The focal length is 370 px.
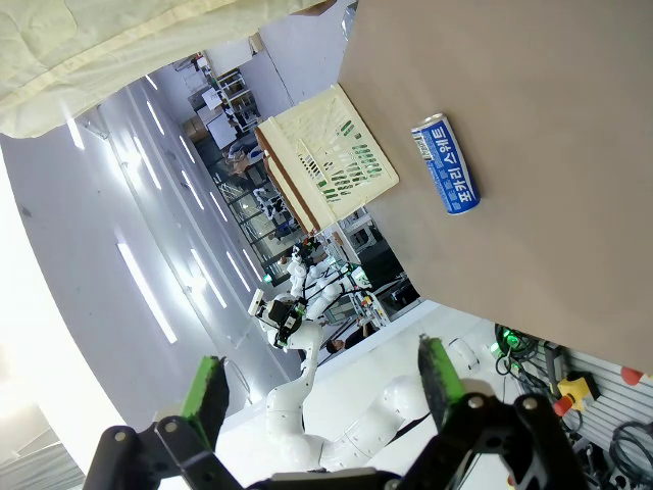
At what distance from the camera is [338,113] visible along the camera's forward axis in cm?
72.7

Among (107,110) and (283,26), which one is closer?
(283,26)

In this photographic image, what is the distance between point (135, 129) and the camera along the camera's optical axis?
4989 millimetres

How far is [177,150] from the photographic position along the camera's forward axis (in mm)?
5579

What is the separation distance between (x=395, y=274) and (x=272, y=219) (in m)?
2.879

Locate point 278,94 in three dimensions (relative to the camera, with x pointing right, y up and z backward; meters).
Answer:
(-0.680, 2.237, -4.793)

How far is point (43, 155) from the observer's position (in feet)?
7.679

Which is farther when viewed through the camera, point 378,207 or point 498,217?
point 378,207

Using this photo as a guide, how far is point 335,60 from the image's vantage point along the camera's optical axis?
260.5 centimetres

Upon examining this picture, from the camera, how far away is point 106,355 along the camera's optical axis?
2.170m

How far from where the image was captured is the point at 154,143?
202.65 inches

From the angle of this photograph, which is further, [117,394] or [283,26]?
[283,26]

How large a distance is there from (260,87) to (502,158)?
551.2 cm

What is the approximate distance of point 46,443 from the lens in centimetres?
193.2

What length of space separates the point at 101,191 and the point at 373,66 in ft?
11.934

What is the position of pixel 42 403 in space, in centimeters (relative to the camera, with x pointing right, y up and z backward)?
(-182.4, -97.1, -167.9)

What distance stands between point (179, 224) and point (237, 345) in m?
2.041

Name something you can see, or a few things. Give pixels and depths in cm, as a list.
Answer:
- can (446, 166): 46.1 cm
